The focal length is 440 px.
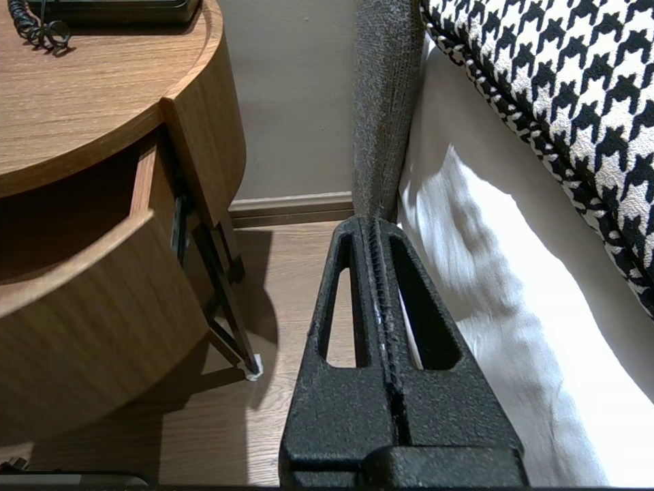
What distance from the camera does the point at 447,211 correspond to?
17.50 inches

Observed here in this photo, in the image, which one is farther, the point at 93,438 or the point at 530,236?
the point at 93,438

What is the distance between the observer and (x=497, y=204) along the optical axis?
13.46 inches

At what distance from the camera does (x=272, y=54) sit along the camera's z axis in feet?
2.828

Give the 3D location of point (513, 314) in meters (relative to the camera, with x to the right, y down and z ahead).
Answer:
(0.135, 0.050, 0.320)

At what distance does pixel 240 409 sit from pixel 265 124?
635 mm

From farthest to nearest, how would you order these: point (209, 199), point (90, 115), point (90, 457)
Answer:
point (90, 457) > point (209, 199) > point (90, 115)

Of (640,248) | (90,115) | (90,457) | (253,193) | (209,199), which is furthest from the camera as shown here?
(253,193)

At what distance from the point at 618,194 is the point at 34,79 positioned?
46.2 cm

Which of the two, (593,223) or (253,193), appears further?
(253,193)

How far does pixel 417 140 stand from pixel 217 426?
2.403 ft

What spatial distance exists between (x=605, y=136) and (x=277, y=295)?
0.998 metres

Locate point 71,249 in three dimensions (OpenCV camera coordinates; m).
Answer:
(-0.232, 0.004, 0.394)

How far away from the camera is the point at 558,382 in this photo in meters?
0.275

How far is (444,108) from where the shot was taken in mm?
444

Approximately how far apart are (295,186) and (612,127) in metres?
0.951

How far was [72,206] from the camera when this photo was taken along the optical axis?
0.424 metres

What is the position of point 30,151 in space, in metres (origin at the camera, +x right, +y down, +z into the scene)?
(-0.217, -0.069, 0.319)

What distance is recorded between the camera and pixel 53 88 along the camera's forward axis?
1.247 ft

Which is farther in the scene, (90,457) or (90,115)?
(90,457)

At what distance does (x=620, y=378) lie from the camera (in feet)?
0.790

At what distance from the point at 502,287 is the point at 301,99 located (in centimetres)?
72.9

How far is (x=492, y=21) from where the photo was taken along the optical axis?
0.997 ft
